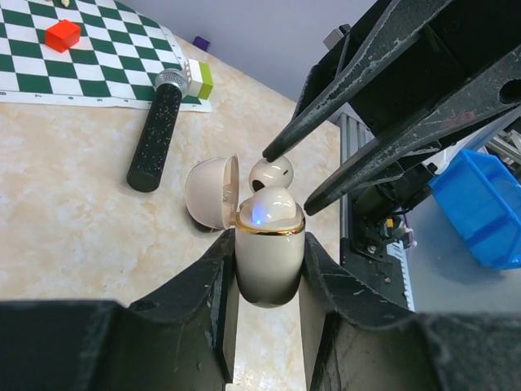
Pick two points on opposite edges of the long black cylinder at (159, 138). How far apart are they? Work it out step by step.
Real size ≈ 3.6 cm
Edges: (142, 134), (169, 141)
Size in the image = √((169 − 142)² + (141 − 134)²) = 28 px
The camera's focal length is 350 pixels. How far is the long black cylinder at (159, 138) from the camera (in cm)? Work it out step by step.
Distance = focal length × real size ÷ size in the image = 350 × 3.6 ÷ 28 = 45.0 cm
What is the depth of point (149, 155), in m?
0.433
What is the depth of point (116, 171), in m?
0.437
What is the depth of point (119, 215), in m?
0.401
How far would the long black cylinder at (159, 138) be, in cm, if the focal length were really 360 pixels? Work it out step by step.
Distance = focal length × real size ÷ size in the image = 360 × 3.6 ÷ 28 = 46.3 cm
